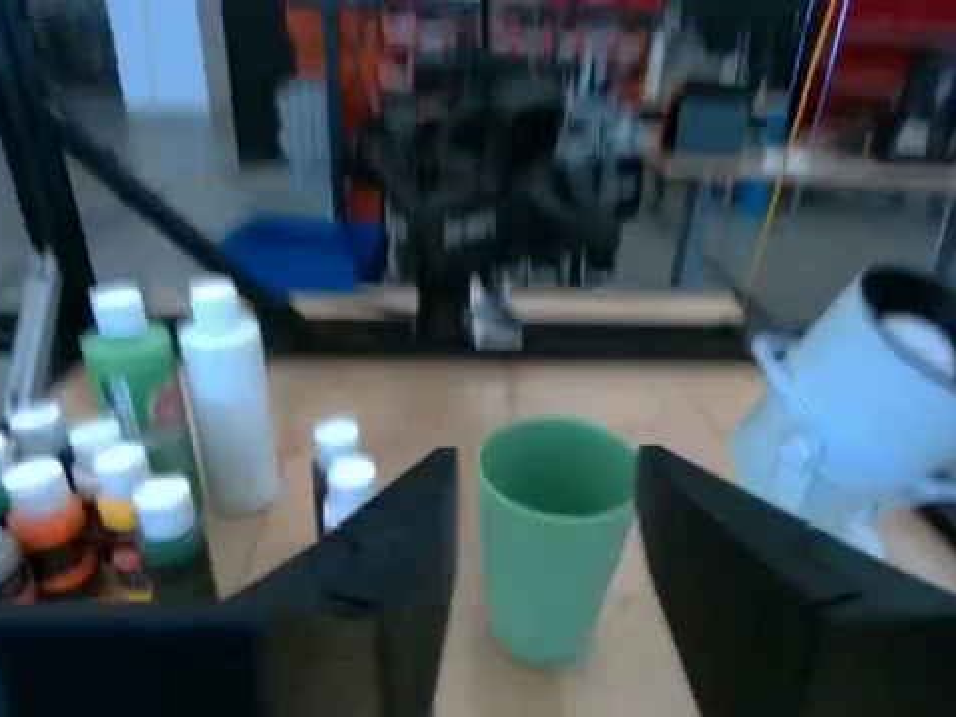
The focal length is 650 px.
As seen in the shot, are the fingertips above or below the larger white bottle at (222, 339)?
Below
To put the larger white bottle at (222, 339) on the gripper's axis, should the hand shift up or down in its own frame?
down
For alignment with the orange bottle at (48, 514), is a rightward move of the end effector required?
No
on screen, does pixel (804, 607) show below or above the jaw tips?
Below
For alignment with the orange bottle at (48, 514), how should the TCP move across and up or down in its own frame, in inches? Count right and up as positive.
(-9.4, -5.4)
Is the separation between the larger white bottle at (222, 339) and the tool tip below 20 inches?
Yes
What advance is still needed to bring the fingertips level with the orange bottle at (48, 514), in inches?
7.6
